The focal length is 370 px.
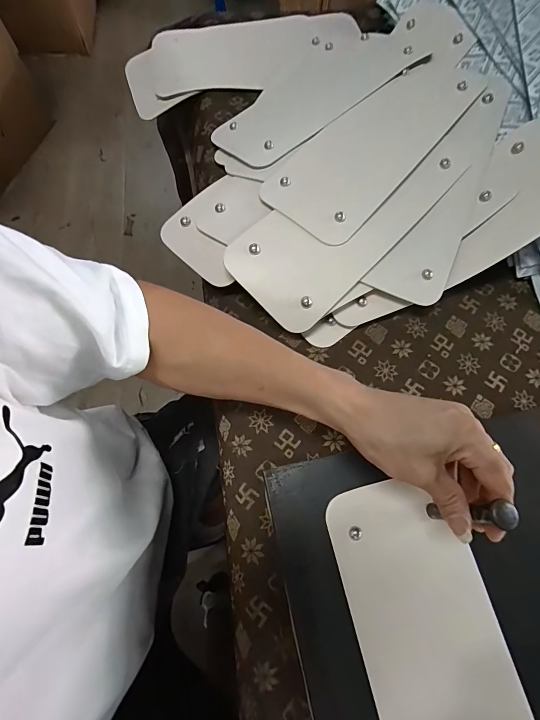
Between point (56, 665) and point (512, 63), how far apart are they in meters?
0.717

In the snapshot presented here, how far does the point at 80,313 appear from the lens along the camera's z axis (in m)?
0.237

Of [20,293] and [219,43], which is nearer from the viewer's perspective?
[20,293]

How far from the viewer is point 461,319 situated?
1.375 feet

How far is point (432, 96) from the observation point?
441 millimetres

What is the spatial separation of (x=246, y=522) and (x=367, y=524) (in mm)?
112

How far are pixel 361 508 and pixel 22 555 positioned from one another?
26.4cm

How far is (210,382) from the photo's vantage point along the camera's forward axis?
306 millimetres

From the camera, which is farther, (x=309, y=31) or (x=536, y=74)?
(x=309, y=31)

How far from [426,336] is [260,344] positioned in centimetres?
20.7

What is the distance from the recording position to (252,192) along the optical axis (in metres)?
0.420

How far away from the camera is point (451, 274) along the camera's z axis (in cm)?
40.1

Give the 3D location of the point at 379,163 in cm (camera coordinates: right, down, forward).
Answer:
(12.4, -22.2, 41.4)

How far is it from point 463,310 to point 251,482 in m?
0.305

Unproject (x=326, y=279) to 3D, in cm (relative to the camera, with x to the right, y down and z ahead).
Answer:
(6.0, -8.4, 38.4)

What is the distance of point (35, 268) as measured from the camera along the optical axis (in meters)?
0.213

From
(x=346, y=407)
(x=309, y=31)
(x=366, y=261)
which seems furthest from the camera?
(x=309, y=31)

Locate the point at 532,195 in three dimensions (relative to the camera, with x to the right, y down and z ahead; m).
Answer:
(0.273, -0.172, 0.381)

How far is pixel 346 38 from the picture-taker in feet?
1.687

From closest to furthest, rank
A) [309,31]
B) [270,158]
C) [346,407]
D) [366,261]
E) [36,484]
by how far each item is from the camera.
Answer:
[36,484]
[346,407]
[366,261]
[270,158]
[309,31]

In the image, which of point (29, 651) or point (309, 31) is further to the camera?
point (309, 31)

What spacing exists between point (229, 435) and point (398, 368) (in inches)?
7.63

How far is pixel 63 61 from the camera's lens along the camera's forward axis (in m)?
1.437
